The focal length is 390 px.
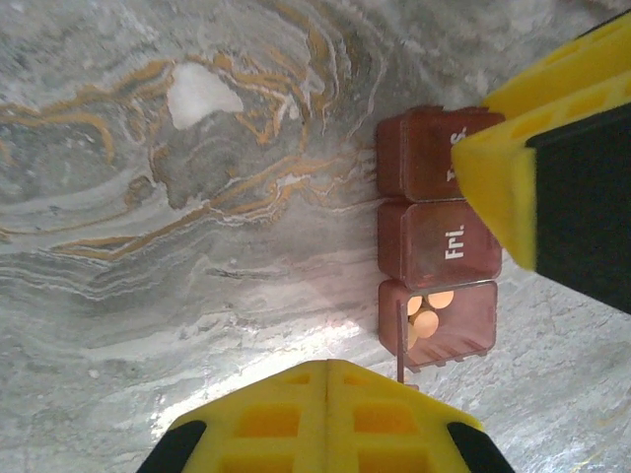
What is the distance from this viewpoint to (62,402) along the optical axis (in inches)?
4.50

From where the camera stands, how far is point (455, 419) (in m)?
0.063

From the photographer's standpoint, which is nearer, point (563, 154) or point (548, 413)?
point (563, 154)

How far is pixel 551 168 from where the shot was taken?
81 millimetres

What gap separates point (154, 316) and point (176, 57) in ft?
0.257

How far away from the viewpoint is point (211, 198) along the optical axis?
0.121 meters

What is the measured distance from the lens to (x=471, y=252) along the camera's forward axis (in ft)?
0.426

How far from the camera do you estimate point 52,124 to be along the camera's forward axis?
104 mm

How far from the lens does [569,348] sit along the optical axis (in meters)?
0.185

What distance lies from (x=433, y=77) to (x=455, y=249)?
6.4 centimetres

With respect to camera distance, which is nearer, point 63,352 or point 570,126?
point 570,126

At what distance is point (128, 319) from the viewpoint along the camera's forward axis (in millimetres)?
117

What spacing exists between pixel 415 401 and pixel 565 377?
6.36 inches

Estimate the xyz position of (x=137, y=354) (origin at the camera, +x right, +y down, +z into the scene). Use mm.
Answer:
(-57, 36, 120)

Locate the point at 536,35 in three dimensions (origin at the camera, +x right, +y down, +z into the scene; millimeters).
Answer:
(87, -81, 154)

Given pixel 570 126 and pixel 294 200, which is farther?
pixel 294 200

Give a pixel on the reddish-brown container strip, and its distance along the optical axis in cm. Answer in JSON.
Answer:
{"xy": [438, 242], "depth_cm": 12.5}

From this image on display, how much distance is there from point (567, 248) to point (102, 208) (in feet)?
0.404
